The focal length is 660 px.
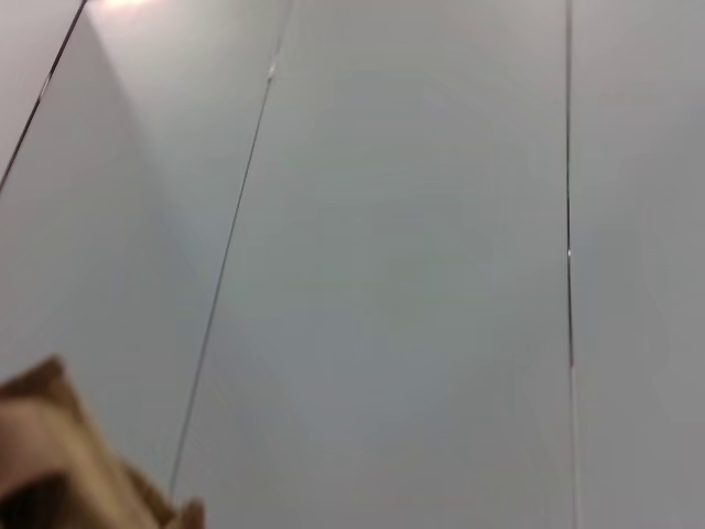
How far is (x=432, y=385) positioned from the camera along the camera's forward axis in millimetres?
654

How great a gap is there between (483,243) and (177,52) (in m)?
0.600

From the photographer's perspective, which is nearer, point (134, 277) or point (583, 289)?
point (583, 289)

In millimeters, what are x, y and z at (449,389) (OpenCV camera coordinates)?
(87, 120, 646)

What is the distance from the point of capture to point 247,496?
2.138 ft

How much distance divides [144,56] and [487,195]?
614mm

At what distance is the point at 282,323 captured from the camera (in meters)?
0.739

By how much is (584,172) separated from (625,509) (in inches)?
13.79

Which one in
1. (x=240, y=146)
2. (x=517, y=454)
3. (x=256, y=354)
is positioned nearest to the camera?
(x=517, y=454)

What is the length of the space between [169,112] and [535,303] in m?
0.598

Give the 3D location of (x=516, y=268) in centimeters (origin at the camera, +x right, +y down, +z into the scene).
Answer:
(16.2, 0.2, 69.3)

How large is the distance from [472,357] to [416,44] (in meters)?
0.458

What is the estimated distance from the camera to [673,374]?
1.967 feet

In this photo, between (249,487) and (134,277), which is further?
(134,277)

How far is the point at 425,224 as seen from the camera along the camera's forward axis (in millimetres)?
751

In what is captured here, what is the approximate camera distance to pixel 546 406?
2.016 feet

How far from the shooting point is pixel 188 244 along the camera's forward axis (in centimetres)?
83.3

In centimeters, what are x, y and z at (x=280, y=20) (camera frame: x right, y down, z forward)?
(-11.9, -36.8, 100.6)

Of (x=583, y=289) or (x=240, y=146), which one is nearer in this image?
(x=583, y=289)

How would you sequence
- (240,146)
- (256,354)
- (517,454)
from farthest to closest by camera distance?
(240,146), (256,354), (517,454)

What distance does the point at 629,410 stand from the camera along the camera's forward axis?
0.594 metres

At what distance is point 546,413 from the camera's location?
611mm

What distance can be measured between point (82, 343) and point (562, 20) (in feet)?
2.335
